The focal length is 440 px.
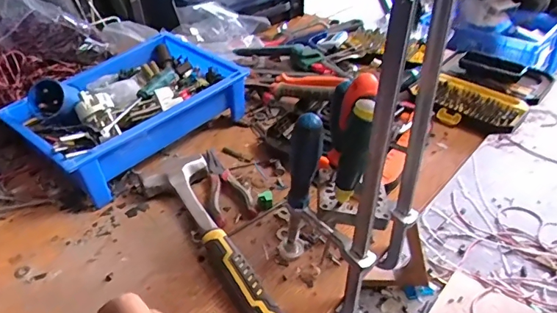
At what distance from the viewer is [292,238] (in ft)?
1.661

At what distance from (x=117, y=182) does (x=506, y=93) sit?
0.628 m

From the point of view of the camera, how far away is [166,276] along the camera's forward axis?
1.626 ft

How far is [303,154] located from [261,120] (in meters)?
0.309

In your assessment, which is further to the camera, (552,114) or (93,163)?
(552,114)

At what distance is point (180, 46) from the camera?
75.8cm

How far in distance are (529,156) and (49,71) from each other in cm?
154.1

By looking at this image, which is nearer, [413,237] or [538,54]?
[413,237]

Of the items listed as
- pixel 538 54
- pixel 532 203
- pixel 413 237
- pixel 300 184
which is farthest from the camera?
pixel 538 54

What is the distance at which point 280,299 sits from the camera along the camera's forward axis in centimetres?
46.9

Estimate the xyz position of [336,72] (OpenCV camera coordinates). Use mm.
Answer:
(107, -153, 798)

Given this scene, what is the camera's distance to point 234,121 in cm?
72.5

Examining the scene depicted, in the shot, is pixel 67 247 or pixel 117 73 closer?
pixel 67 247

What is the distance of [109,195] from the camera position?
1.917ft

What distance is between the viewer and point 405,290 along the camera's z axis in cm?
120.9

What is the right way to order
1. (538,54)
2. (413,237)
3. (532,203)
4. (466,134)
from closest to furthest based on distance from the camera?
1. (466,134)
2. (413,237)
3. (532,203)
4. (538,54)

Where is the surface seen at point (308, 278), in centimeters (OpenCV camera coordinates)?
(3.4, 13.7, 49.3)

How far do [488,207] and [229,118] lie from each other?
1075 mm

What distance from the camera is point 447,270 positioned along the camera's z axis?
1270mm

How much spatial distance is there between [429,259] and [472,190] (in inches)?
13.53

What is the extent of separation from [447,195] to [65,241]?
4.114 feet

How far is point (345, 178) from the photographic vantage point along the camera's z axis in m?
0.424

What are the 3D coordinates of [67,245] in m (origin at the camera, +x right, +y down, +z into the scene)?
(-0.258, 0.108, 0.535)
